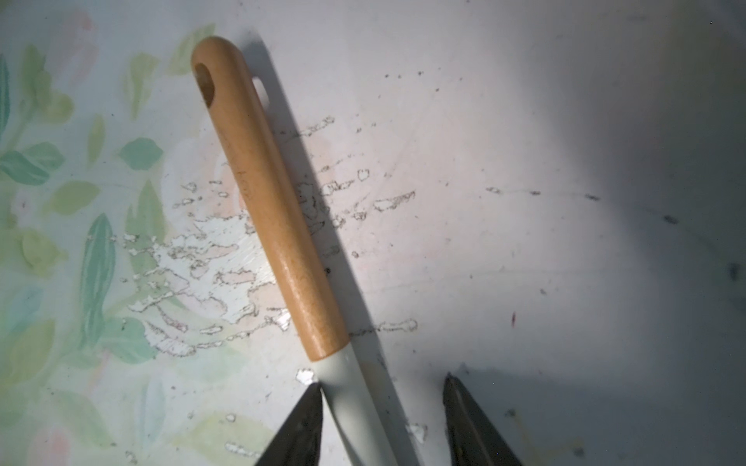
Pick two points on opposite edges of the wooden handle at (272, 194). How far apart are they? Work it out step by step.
Real span ≈ 1.7 cm
Edge pixels: (246, 205), (292, 187)
Span in pixels = √((292 - 246)² + (205 - 187)²) = 49 px
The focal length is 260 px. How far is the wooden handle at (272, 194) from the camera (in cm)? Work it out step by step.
Distance from the camera = focal length · real span / span in pixels = 260 · 1.7 / 49 = 9.0 cm
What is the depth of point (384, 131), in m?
0.104
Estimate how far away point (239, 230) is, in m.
0.119
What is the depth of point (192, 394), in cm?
12.4
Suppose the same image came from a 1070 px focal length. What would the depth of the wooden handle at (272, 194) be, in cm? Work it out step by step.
Distance from the camera = focal length · real span / span in pixels = 1070 · 1.7 / 49 = 37.1 cm
